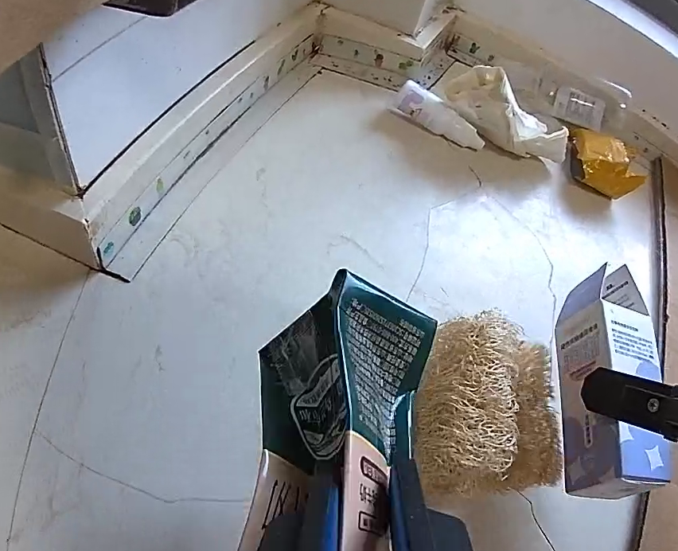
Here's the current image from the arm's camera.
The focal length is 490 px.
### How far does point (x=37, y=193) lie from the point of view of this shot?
0.214 m

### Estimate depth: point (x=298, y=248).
0.271 m

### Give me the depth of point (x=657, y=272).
0.329 m

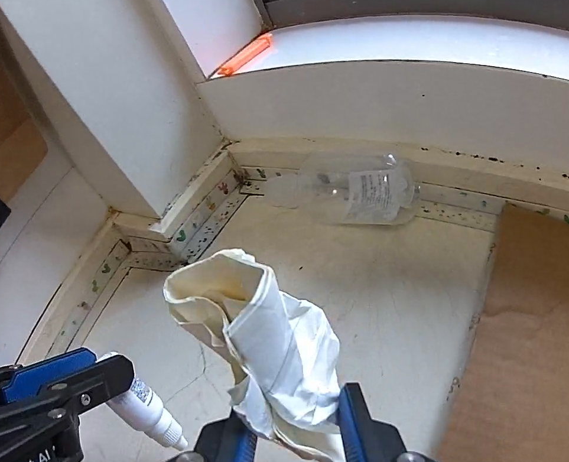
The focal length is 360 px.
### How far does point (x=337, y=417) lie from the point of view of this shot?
0.100 m

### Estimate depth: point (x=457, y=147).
0.229 m

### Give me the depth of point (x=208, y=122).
0.324 m

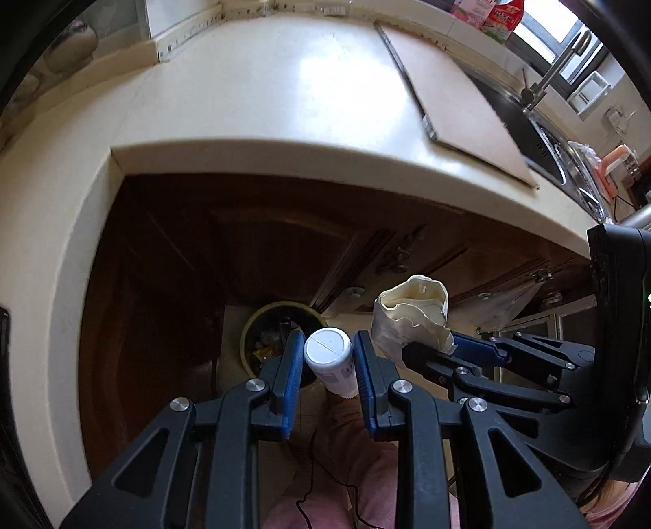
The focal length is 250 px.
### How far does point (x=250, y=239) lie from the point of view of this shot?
0.352 m

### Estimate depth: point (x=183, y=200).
0.247 m

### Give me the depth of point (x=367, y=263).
0.406 m

